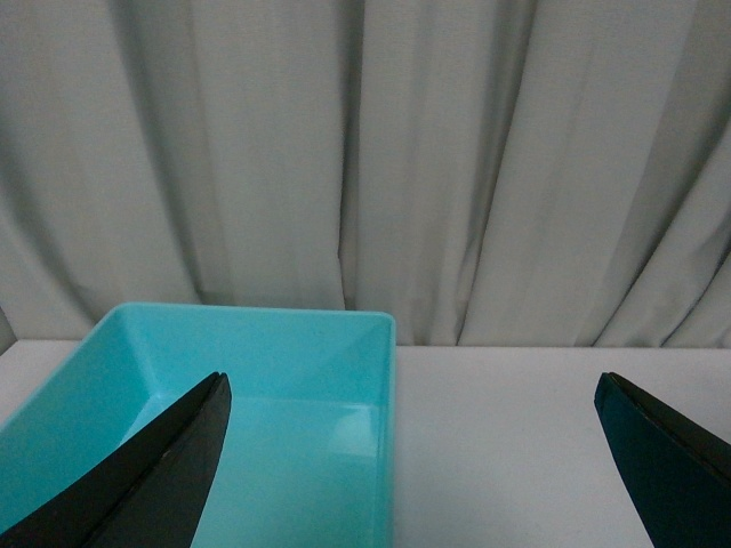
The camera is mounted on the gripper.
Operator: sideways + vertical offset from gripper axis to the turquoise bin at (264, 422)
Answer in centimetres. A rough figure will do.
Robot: left by 10, then down by 25
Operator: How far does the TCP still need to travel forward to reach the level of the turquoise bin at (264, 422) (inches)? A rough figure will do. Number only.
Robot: 9
